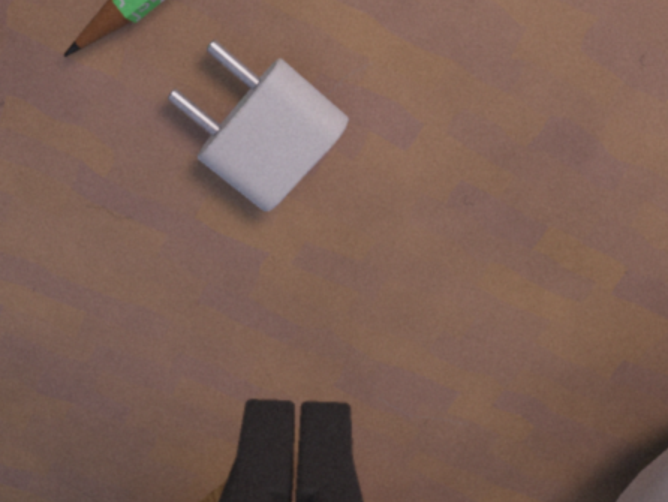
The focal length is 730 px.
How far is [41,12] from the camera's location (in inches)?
8.42

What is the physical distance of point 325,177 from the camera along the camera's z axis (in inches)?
9.43

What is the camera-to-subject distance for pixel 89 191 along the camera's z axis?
0.239m

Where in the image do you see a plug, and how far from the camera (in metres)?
(265, 129), 0.215 metres

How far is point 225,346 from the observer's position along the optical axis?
26.8 centimetres

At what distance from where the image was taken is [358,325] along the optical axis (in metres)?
0.265

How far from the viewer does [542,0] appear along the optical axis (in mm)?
217

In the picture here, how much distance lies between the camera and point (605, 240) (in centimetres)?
25.3
